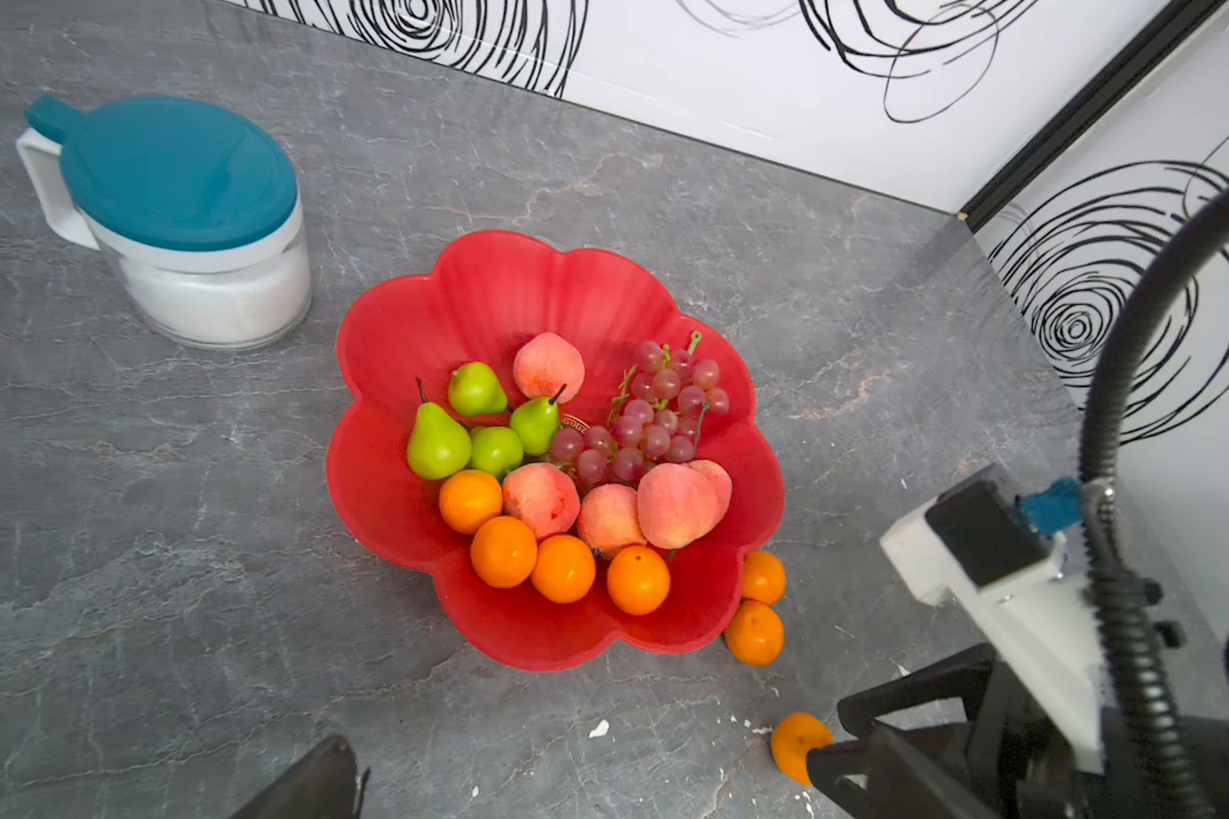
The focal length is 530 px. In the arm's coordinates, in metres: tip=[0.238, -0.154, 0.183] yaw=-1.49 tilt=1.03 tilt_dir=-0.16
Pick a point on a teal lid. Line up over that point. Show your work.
Teal lid: pixel (172, 168)
Where the gripper would land: (463, 774)
Gap right in the image ≈ -0.164 m
Gap up in the image ≈ 0.218 m
Image right, in the arm's axes = (cos(yaw), sin(yaw)) = (cos(-1.49), sin(-1.49)) = (0.081, -0.997)
Image up, in the arm's axes = (-sin(yaw), cos(yaw)) = (0.997, 0.081)
Move = gap right · image right + gap up · image up = -0.164 · (0.081, -0.997) + 0.218 · (0.997, 0.081) = (0.204, 0.181) m
Target = tip + move = (0.238, -0.154) + (0.204, 0.181) = (0.442, 0.027) m
Distance to move = √(0.204² + 0.181²) = 0.273 m
Lined up before the move (within 0.02 m)? 0.273 ≥ 0.02, so no
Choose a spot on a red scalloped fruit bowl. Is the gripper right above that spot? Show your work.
Red scalloped fruit bowl: pixel (501, 291)
Where the gripper would land: (463, 774)
Gap right in the image ≈ -0.013 m, after correcting for the viewing angle (in raw pixels, the point is right of the landing spot)
Gap up in the image ≈ 0.250 m
Image right, in the arm's axes = (cos(yaw), sin(yaw)) = (cos(-1.49), sin(-1.49)) = (0.081, -0.997)
Image up, in the arm's axes = (-sin(yaw), cos(yaw)) = (0.997, 0.081)
Move = gap right · image right + gap up · image up = -0.013 · (0.081, -0.997) + 0.250 · (0.997, 0.081) = (0.248, 0.033) m
Target = tip + move = (0.238, -0.154) + (0.248, 0.033) = (0.486, -0.121) m
Distance to move = √(0.248² + 0.033²) = 0.250 m
Lined up (within 0.02 m)? 0.250 ≥ 0.02, so no
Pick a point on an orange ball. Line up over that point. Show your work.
Orange ball: pixel (756, 632)
Where the gripper would land: (463, 774)
Gap right in the image ≈ 0.148 m
Gap up in the image ≈ 0.063 m
Image right, in the arm's axes = (cos(yaw), sin(yaw)) = (cos(-1.49), sin(-1.49)) = (0.081, -0.997)
Image up, in the arm's axes = (-sin(yaw), cos(yaw)) = (0.997, 0.081)
Move = gap right · image right + gap up · image up = 0.148 · (0.081, -0.997) + 0.063 · (0.997, 0.081) = (0.075, -0.142) m
Target = tip + move = (0.238, -0.154) + (0.075, -0.142) = (0.313, -0.296) m
Distance to move = √(0.075² + (-0.142)²) = 0.161 m
Lined up before the move (within 0.02 m)? 0.161 ≥ 0.02, so no
